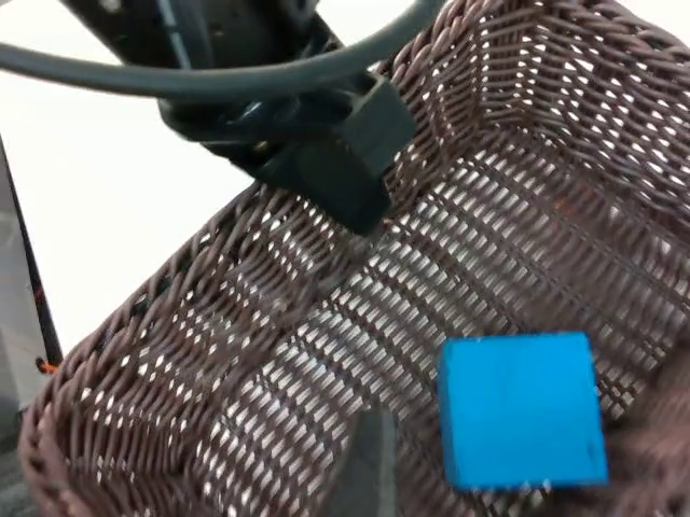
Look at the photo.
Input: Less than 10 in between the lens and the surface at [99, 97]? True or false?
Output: False
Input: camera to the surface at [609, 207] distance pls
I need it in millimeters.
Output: 354 mm
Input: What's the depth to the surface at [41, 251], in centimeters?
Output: 46.7 cm
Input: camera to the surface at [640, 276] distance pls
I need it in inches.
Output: 13.4 in
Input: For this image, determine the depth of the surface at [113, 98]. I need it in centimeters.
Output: 51.9 cm
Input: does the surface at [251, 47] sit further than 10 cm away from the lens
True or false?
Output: True
